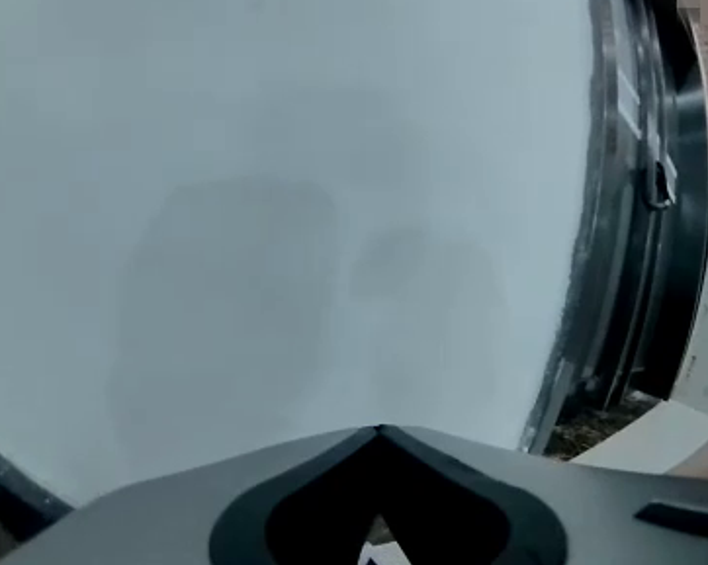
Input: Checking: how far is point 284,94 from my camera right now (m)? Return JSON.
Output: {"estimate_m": 0.262}
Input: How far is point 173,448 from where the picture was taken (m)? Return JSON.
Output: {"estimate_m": 0.272}
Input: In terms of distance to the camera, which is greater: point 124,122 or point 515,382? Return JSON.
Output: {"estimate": "point 515,382"}
